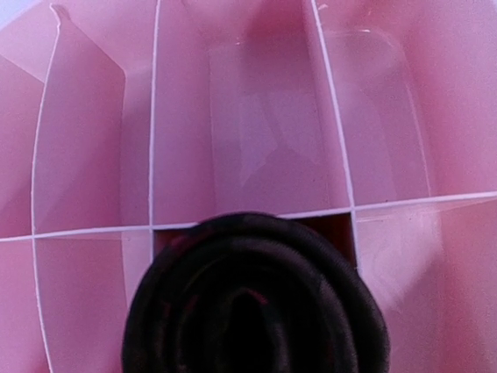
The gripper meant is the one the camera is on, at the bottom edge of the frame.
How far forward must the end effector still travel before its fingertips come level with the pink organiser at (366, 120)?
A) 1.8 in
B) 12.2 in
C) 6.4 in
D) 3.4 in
D
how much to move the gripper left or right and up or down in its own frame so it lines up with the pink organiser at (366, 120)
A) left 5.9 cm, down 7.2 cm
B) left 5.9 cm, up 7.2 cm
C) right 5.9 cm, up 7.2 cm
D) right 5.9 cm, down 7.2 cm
C
